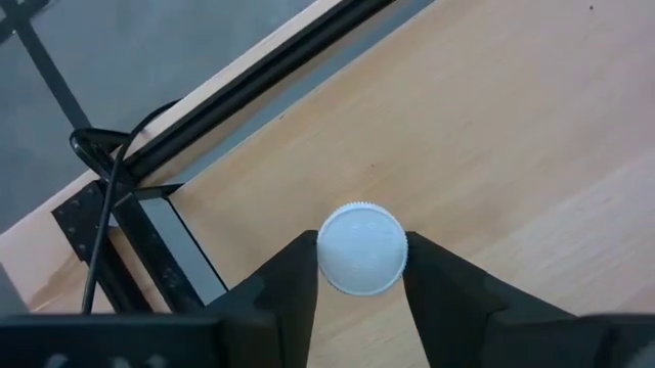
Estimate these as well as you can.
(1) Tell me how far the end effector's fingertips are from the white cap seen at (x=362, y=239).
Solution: About 0.014 metres.
